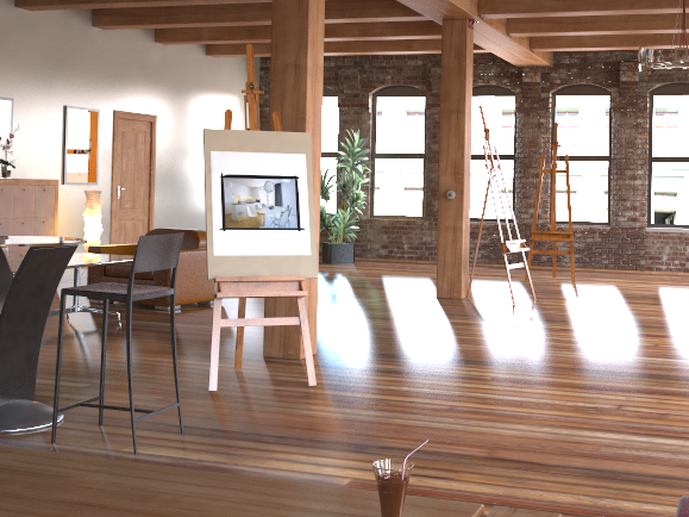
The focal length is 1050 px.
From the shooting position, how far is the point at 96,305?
10469mm

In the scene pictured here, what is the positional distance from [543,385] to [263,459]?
2.45m

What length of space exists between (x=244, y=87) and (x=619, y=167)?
611 centimetres

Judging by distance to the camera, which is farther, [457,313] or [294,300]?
[457,313]

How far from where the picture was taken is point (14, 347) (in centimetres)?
546

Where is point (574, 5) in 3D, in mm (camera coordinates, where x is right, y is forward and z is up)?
(2443, 10936, 2684)

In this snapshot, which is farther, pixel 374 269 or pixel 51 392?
pixel 374 269

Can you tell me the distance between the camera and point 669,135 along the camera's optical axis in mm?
15450

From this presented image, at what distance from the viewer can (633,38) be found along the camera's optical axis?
13.5 metres

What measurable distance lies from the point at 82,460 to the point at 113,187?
1142cm

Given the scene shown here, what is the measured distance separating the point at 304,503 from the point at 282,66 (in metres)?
5.42

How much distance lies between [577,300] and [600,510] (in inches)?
303

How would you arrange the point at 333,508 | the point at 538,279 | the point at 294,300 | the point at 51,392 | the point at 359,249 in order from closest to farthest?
1. the point at 333,508
2. the point at 51,392
3. the point at 294,300
4. the point at 538,279
5. the point at 359,249

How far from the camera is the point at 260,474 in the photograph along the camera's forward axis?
4597 mm

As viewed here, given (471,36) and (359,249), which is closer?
(471,36)

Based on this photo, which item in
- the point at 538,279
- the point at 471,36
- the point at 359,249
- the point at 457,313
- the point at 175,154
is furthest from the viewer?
the point at 359,249

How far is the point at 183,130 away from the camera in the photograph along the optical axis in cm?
1536

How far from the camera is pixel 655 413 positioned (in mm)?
5891

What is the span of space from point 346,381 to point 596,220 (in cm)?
1005

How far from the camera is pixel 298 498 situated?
2.38 metres

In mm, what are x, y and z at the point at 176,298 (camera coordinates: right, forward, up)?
(-1586, 10159, -369)

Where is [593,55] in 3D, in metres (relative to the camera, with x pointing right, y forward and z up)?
(3.75, 15.56, 3.05)

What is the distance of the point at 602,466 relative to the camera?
479 centimetres
